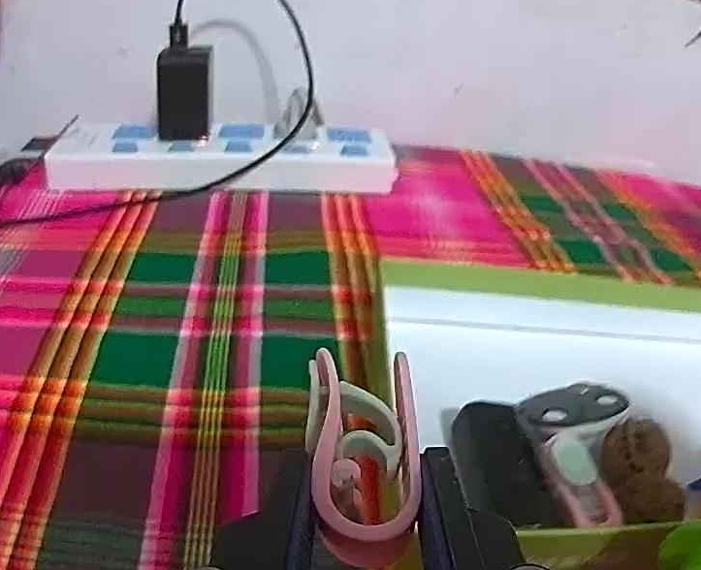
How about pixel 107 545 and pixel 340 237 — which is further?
pixel 340 237

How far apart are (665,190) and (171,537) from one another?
545 millimetres

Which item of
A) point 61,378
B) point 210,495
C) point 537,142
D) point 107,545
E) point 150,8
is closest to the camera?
point 107,545

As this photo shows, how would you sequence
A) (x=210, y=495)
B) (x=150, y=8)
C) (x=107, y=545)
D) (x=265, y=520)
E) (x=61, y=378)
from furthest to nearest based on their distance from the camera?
(x=150, y=8) > (x=61, y=378) > (x=210, y=495) > (x=107, y=545) > (x=265, y=520)

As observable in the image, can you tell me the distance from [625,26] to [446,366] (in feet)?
1.368

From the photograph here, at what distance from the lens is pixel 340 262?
1.108 feet

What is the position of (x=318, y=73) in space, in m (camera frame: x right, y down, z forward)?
(-0.028, -0.184, 0.496)

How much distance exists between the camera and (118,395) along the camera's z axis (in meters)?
0.234

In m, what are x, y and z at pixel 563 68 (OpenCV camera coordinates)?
(0.197, -0.204, 0.506)

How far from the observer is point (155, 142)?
0.411 meters

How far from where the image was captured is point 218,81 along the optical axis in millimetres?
491

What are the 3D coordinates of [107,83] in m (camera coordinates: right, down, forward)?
(-0.216, -0.180, 0.478)

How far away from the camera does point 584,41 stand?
0.492 meters

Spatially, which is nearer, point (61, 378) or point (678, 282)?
point (61, 378)

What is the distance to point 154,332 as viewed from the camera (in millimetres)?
272

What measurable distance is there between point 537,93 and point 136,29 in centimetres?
36.4

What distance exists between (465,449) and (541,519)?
0.135 ft

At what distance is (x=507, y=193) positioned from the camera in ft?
1.518

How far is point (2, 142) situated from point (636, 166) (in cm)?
63.0

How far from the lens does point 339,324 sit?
29.1cm

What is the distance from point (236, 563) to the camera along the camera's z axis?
83mm

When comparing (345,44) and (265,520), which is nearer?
(265,520)

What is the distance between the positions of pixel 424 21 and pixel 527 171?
0.162m
